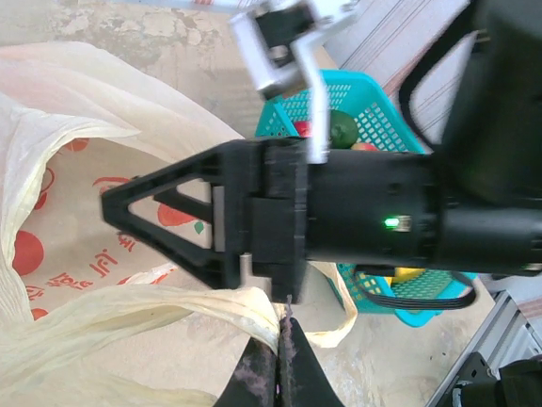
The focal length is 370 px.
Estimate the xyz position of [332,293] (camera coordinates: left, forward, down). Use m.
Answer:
(-0.082, 0.485, 0.119)

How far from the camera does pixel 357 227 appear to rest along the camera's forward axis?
0.523 feet

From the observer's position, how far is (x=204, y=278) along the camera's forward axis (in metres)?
0.160

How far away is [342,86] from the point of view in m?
0.585

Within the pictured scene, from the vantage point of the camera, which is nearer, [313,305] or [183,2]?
[313,305]

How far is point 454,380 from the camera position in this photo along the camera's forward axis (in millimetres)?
520

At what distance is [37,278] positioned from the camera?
317mm

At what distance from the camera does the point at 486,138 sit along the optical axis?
127mm

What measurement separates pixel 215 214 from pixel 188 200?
0.161ft

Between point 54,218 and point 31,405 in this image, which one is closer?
point 31,405

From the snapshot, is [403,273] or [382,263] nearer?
[382,263]

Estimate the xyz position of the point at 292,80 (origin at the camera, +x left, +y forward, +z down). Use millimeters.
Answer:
(-10, 165, -55)

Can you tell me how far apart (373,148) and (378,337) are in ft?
0.949

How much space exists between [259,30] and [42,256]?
29.1 centimetres

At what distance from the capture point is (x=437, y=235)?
0.155 m

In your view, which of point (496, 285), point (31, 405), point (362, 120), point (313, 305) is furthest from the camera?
point (496, 285)

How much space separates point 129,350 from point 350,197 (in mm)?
271

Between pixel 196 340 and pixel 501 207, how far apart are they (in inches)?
11.97

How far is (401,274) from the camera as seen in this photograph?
503 mm

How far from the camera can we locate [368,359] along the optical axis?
46.3 centimetres

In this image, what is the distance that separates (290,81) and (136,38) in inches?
17.60

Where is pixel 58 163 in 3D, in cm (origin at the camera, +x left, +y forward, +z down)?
(21.8, 37.5, -4.1)

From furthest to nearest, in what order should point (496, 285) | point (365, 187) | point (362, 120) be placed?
point (496, 285) → point (362, 120) → point (365, 187)
